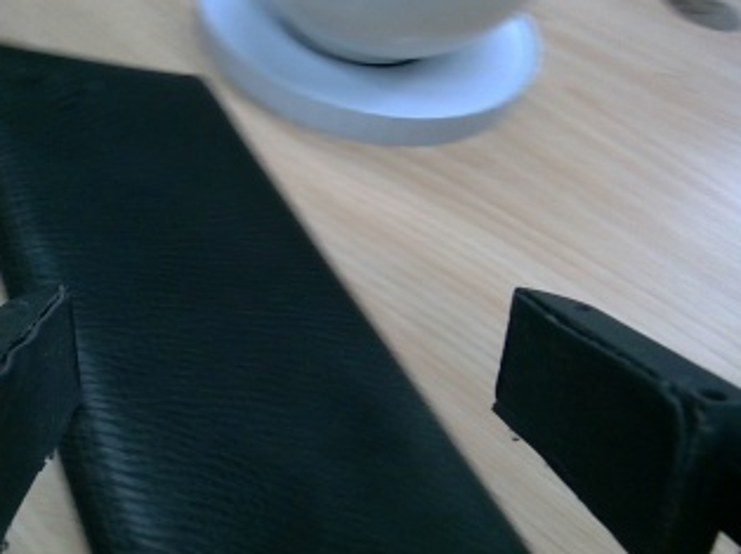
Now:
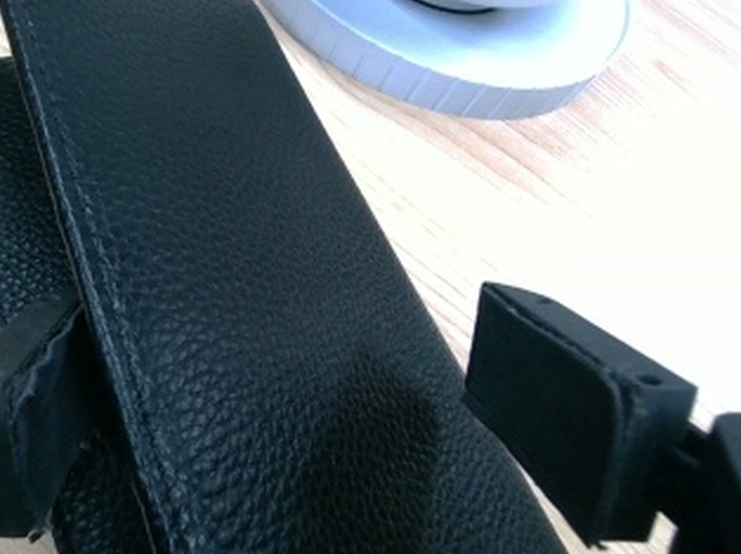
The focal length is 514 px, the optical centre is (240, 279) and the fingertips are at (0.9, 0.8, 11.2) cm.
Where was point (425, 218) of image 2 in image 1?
[366, 227]
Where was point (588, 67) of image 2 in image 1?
[500, 96]
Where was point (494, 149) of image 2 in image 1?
[425, 169]
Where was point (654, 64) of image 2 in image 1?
[565, 90]
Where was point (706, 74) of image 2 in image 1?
[614, 93]
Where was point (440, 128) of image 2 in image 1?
[376, 157]
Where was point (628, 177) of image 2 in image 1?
[549, 182]
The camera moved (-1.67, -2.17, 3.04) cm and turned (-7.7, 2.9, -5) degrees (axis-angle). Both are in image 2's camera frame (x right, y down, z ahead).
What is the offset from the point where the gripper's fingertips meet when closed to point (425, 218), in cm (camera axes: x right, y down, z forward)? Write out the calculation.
Match in image 1: (366, 227)
Lens distortion: small
Corrected for the turn = (366, 227) rotated by (7.7, -2.9, 5) degrees = (348, 167)
Parallax in x = 348 - 425 = -77 px
Pixels from centre = 348 - 240 = 108 px
Depth = (focal length × move right - pixels from centre × move ahead) / parallax = (514 × (-1.67) - 108 × 3.04) / (-77) = (-858.38 - 328.32) / (-77) = -1186.7 / (-77) = 15.4 cm
Right of the camera = (x - centre x) × depth / focal length = (425 - 240) × 15.4 / 514 = 5.5 cm
Down from the camera = (y - centre y) × depth / focal length = (218 - 279) × 15.4 / 514 = -1.8 cm
From the fingertips = (right, down, depth) - fingertips = (5.5, -1.8, 15.4) - (0.9, 0.8, 11.2) = (4.6, -2.6, 4.2) cm
Between the fingers? no
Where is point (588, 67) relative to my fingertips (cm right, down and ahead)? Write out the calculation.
Match in image 1: (500, 96)
Lens distortion: small
Corrected for the turn = (500, 96) rotated by (7.7, -2.9, 5) degrees = (500, 43)
Parallax in x = 500 - 588 = -88 px
Pixels from centre = 500 - 240 = 260 px
Depth = (focal length × move right - pixels from centre × move ahead) / parallax = (514 × (-1.67) - 260 × 3.04) / (-88) = (-858.38 - 790.4) / (-88) = -1648.78 / (-88) = 18.7 cm
Right of the camera ≈ 12.8 cm
Down from the camera ≈ -7.9 cm
From the fingertips = (right, down, depth) - fingertips = (12.8, -7.9, 18.7) - (0.9, 0.8, 11.2) = (11.9, -8.7, 7.5) cm
Between the fingers? no
